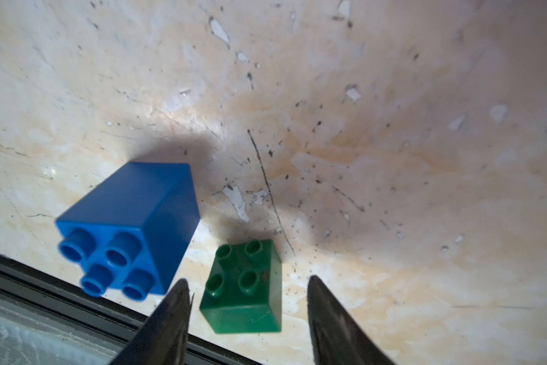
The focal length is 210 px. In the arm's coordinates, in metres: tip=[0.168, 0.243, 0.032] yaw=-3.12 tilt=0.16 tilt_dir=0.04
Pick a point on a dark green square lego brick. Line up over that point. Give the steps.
Dark green square lego brick: at (240, 307)
Where the gripper would land: (248, 290)
Offset right in the image ~ -0.002 m
Offset up in the image ~ 0.002 m
Image right, in the arm's axes = (cos(yaw), sin(yaw)) = (cos(-3.12), sin(-3.12)) = (-1.000, -0.022)
Image up, in the arm's axes = (-sin(yaw), cos(yaw)) = (0.022, -1.000)
Move = offset right * image right + offset up * image up = -0.002 * (-1.000, -0.022) + 0.002 * (0.022, -1.000) = (0.002, -0.002) m
Goal = tip + move = (0.168, 0.243) + (0.002, -0.002) = (0.170, 0.241) m
Distance to move = sqrt(0.002**2 + (-0.002)**2) = 0.003 m
Lined up before the move (within 0.02 m)? 0.003 < 0.02, so yes
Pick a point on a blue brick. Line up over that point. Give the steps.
Blue brick: at (126, 229)
Where the gripper would land: (248, 290)
Offset right in the image ~ -0.034 m
Offset up in the image ~ 0.043 m
Image right, in the arm's axes = (cos(yaw), sin(yaw)) = (cos(-3.12), sin(-3.12)) = (-1.000, -0.022)
Image up, in the arm's axes = (-sin(yaw), cos(yaw)) = (0.022, -1.000)
Move = offset right * image right + offset up * image up = -0.034 * (-1.000, -0.022) + 0.043 * (0.022, -1.000) = (0.035, -0.042) m
Goal = tip + move = (0.168, 0.243) + (0.035, -0.042) = (0.203, 0.201) m
Distance to move = sqrt(0.035**2 + (-0.042)**2) = 0.055 m
Lined up before the move (within 0.02 m)? 0.055 >= 0.02, so no
